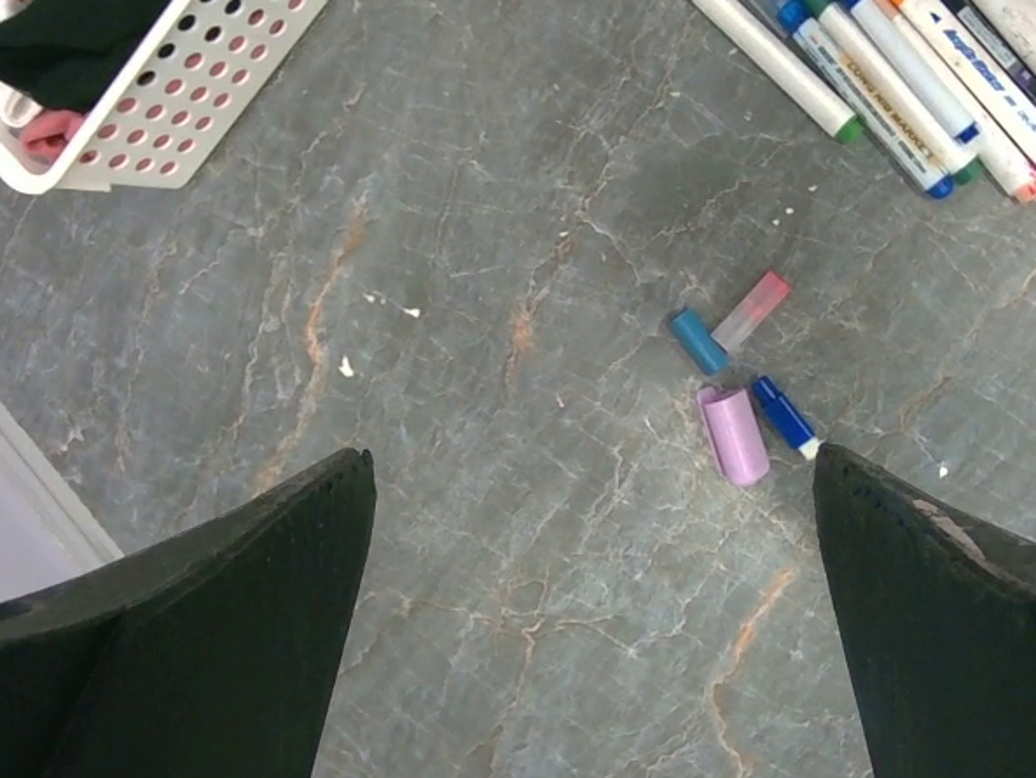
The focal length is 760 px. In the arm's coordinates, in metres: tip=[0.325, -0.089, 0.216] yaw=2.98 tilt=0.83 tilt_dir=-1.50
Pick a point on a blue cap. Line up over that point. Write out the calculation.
Blue cap: at (710, 355)
Spot straight below the gripper: (702, 371)
Error right in the image ≈ 0.004 m
Error up in the image ≈ 0.008 m
Image right, in the arm's axes = (cos(yaw), sin(yaw)) = (cos(2.98), sin(2.98)) = (-0.987, 0.161)
Image up, in the arm's axes = (-sin(yaw), cos(yaw)) = (-0.161, -0.987)
Move = error right × image right + error up × image up = 0.004 × (-0.987, 0.161) + 0.008 × (-0.161, -0.987) = (-0.005, -0.007) m
Goal = tip + move = (0.325, -0.089) + (-0.005, -0.007) = (0.320, -0.096) m
Distance to move = √((-0.005)² + (-0.007)²) = 0.009 m
Lined up before moving (within 0.02 m)? 0.009 < 0.02, so yes
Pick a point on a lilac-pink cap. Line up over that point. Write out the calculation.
Lilac-pink cap: at (739, 455)
Spot straight below the gripper: (702, 371)
Error right in the image ≈ 0.018 m
Error up in the image ≈ -0.035 m
Image right, in the arm's axes = (cos(yaw), sin(yaw)) = (cos(2.98), sin(2.98)) = (-0.987, 0.161)
Image up, in the arm's axes = (-sin(yaw), cos(yaw)) = (-0.161, -0.987)
Move = error right × image right + error up × image up = 0.018 × (-0.987, 0.161) + (-0.035) × (-0.161, -0.987) = (-0.012, 0.037) m
Goal = tip + move = (0.325, -0.089) + (-0.012, 0.037) = (0.313, -0.052) m
Distance to move = √((-0.012)² + 0.037²) = 0.039 m
Lined up before moving (within 0.02 m)? 0.039 ≥ 0.02, so no
